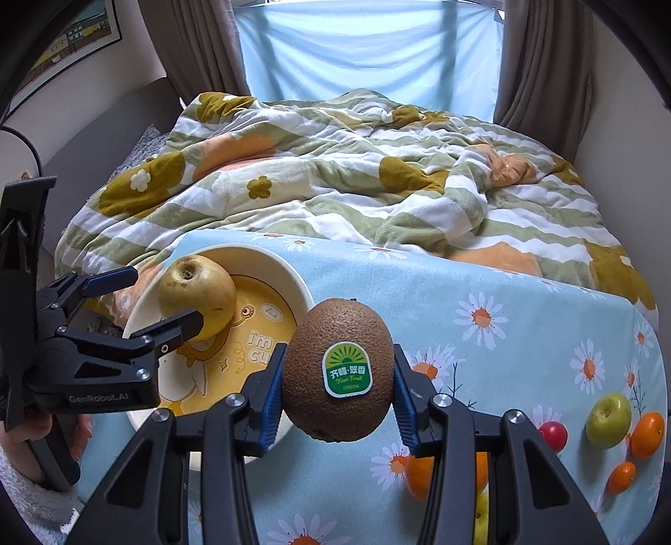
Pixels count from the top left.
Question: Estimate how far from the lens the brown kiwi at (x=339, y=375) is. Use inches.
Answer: 3.5 inches, roughly.

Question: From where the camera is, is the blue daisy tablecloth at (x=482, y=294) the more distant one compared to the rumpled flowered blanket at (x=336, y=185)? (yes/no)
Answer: no

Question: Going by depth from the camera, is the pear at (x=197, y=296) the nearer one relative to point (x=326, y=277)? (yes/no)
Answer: yes

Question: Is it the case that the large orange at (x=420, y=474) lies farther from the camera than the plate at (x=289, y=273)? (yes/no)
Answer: no

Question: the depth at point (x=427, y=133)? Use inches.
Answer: 28.6 inches.

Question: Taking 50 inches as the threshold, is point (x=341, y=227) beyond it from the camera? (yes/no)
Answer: no

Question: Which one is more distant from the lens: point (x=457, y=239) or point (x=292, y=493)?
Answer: Point (x=457, y=239) is the farther one.

